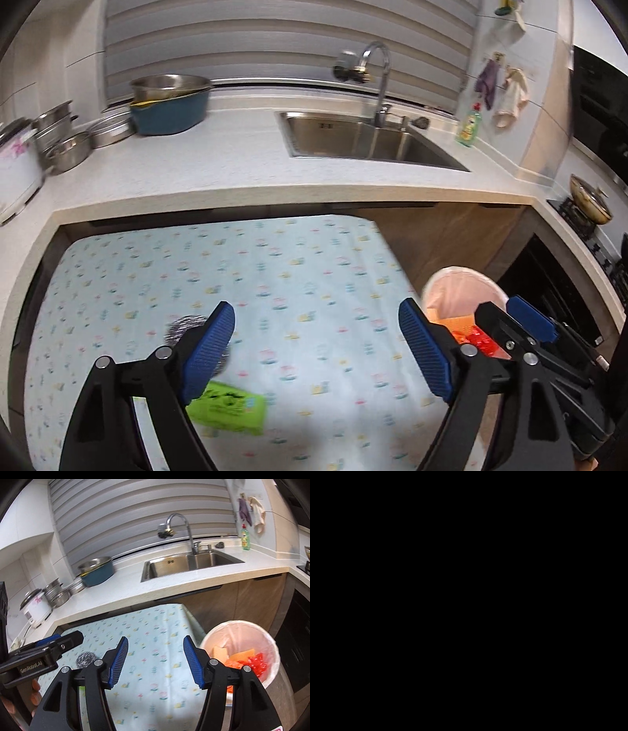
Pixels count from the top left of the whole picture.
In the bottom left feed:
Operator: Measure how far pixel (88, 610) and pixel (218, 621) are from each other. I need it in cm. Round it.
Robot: 65 cm.
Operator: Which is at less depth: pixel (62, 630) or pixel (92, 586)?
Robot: Pixel (62, 630).
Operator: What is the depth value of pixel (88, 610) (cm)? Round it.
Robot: 49 cm.
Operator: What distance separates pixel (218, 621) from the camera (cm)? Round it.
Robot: 58 cm.
